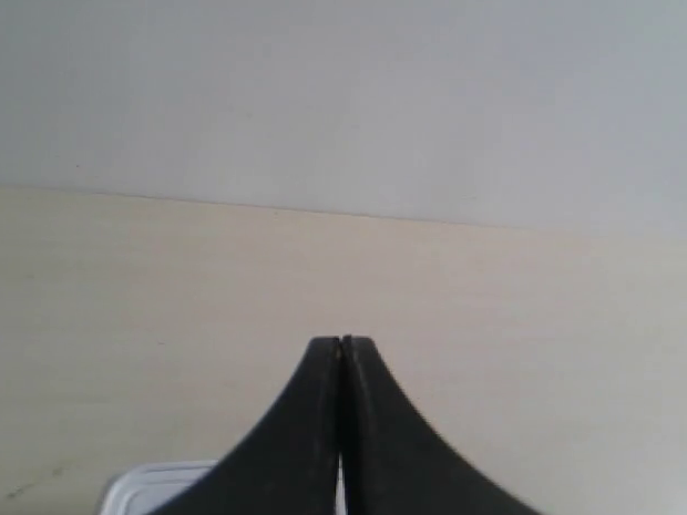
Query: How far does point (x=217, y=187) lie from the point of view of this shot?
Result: 652 millimeters
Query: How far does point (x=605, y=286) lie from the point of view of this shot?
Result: 773 millimeters
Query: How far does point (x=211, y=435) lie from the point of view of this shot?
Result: 428 millimeters
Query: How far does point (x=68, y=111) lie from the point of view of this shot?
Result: 551 millimeters
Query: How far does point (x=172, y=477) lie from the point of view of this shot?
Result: 331 millimeters
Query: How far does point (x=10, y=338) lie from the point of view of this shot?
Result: 445 millimeters
